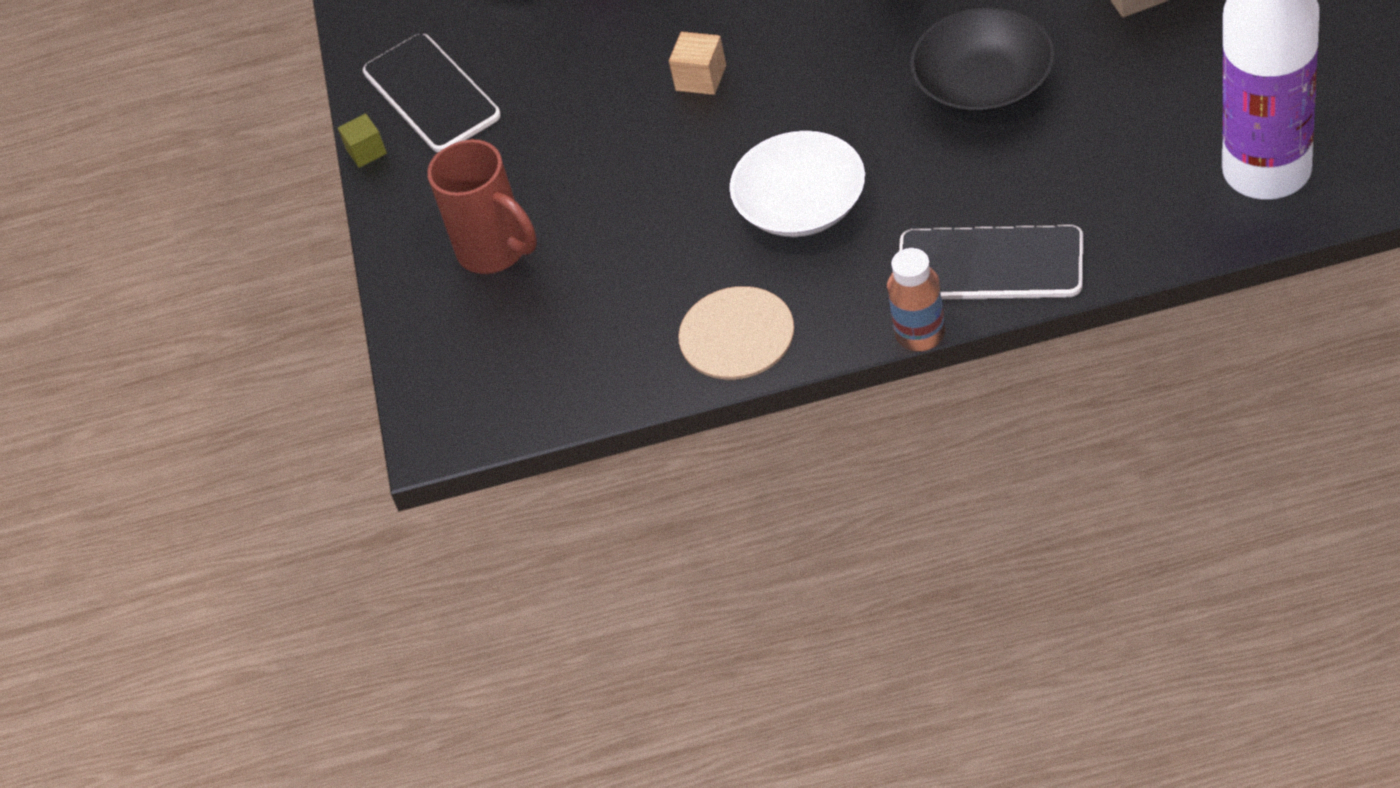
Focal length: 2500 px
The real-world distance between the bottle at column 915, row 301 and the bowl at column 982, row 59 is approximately thirty-five centimetres.
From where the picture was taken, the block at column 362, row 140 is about two hundred thirty-four centimetres away.
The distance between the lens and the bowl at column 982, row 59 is two hundred thirty-one centimetres.
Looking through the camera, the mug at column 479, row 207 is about two hundred nineteen centimetres away.
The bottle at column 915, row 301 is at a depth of two hundred seven centimetres.
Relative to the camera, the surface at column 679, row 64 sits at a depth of two hundred thirty-three centimetres.
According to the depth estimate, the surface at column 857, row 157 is two hundred twenty-two centimetres from the camera.
